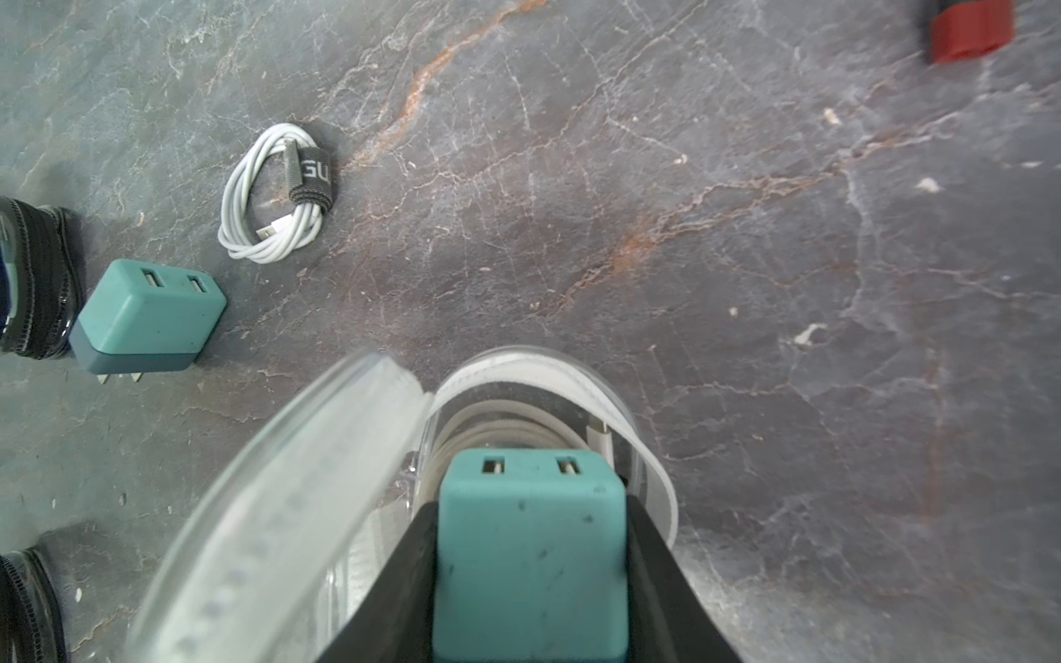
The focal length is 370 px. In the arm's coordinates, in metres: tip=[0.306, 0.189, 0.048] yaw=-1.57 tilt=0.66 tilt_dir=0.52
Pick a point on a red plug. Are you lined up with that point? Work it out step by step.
Red plug: at (959, 24)
Spot straight below the gripper: (524, 532)
Error right in the picture ≈ 0.106 m
Error up in the picture ≈ 0.121 m
Picture right, in the arm's axes = (cos(yaw), sin(yaw)) = (cos(-1.57), sin(-1.57)) = (0.001, -1.000)
Picture up, in the arm's axes = (-sin(yaw), cos(yaw)) = (1.000, 0.001)
Move = error right * picture right + error up * picture up = 0.106 * (0.001, -1.000) + 0.121 * (1.000, 0.001) = (0.121, -0.106) m
Goal = tip + move = (0.306, 0.189) + (0.121, -0.106) = (0.427, 0.083) m
Length of the move = sqrt(0.121^2 + (-0.106)^2) = 0.161 m
Lined up (within 0.02 m)? 0.161 >= 0.02, so no
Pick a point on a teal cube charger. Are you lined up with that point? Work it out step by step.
Teal cube charger: at (152, 309)
Spot straight below the gripper: (524, 532)
Error right in the picture ≈ -0.181 m
Error up in the picture ≈ 0.060 m
Picture right, in the arm's axes = (cos(yaw), sin(yaw)) = (cos(-1.57), sin(-1.57)) = (0.001, -1.000)
Picture up, in the arm's axes = (-sin(yaw), cos(yaw)) = (1.000, 0.001)
Move = error right * picture right + error up * picture up = -0.181 * (0.001, -1.000) + 0.060 * (1.000, 0.001) = (0.060, 0.181) m
Goal = tip + move = (0.306, 0.189) + (0.060, 0.181) = (0.366, 0.370) m
Length of the move = sqrt(0.060^2 + 0.181^2) = 0.191 m
Lined up (within 0.02 m)? 0.191 >= 0.02, so no
